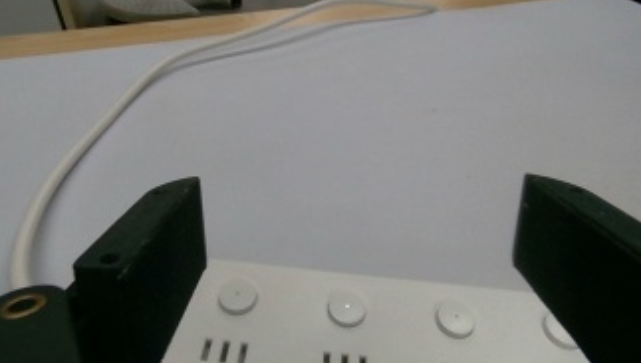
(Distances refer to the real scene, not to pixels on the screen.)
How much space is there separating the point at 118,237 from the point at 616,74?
46.9 centimetres

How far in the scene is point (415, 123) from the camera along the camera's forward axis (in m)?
0.318

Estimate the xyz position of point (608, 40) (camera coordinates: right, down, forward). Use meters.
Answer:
(0.312, -0.153, 0.467)

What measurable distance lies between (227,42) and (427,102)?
0.604 ft

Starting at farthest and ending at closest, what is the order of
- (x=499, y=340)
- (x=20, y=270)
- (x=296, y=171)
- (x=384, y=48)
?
(x=384, y=48) → (x=296, y=171) → (x=20, y=270) → (x=499, y=340)

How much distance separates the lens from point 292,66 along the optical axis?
1.211 feet

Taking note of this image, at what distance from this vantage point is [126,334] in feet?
0.217

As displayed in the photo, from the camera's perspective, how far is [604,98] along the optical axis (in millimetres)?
369

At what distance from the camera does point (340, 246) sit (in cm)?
22.7

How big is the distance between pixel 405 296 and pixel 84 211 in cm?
17.4

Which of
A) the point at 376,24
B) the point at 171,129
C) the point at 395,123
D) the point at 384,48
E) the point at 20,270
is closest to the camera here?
the point at 20,270

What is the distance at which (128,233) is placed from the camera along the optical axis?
7.5 centimetres

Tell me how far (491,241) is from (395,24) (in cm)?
29.4

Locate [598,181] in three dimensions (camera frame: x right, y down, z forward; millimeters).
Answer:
(183, 0, 284)

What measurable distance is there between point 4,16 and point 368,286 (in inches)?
53.48

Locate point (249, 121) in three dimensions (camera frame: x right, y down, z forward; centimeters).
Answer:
(-5.0, -4.2, 30.3)

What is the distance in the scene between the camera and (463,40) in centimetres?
43.6

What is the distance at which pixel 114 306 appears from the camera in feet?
0.212

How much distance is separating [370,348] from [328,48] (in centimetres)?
30.7

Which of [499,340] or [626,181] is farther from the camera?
[626,181]

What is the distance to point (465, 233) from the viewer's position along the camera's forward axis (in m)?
0.241

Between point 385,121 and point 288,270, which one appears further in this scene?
point 385,121

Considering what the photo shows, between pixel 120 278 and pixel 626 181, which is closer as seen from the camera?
pixel 120 278
